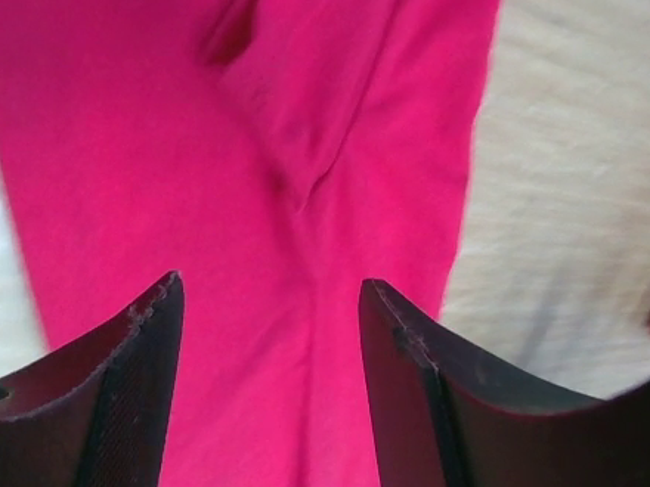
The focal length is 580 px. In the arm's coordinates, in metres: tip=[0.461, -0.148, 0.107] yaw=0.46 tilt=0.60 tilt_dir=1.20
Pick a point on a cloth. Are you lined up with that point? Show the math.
Cloth: pixel (229, 50)
Going straight down, the gripper lands at: (172, 166)
Error right in the picture ≈ 0.024 m
Error up in the picture ≈ 0.041 m
Picture right, in the arm's axes = (cos(yaw), sin(yaw)) = (cos(0.46), sin(0.46)) = (0.896, 0.444)
Picture up, in the arm's axes = (-sin(yaw), cos(yaw)) = (-0.444, 0.896)
Move = error right × picture right + error up × picture up = 0.024 × (0.896, 0.444) + 0.041 × (-0.444, 0.896) = (0.003, 0.047) m
New position = tip + move = (0.461, -0.148) + (0.003, 0.047) = (0.464, -0.101) m
Length of the move = √(0.003² + 0.047²) = 0.047 m
Lined up (within 0.02 m)? 0.047 ≥ 0.02, so no
